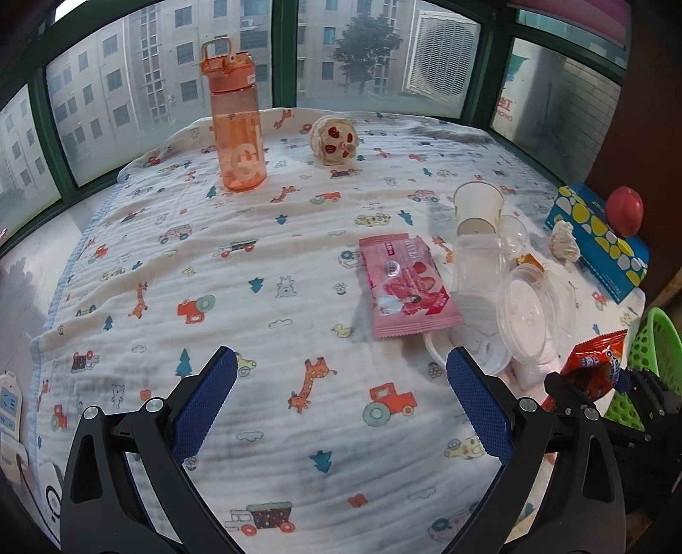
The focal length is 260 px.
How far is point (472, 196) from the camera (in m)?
0.313
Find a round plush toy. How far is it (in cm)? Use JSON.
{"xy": [335, 141], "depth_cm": 39.1}
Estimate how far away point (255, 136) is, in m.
0.323
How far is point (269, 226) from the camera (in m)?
0.323
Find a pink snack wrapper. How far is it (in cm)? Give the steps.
Location: (405, 285)
Edge pixels: (371, 289), (441, 277)
Size in pixels = √((441 - 371)² + (289 - 277)²) = 71 px
Actual size ≈ 7.0 cm
Distance from the camera = focal length · actual size / size in pixels = 260 · 7.0 / 71 = 25.6 cm
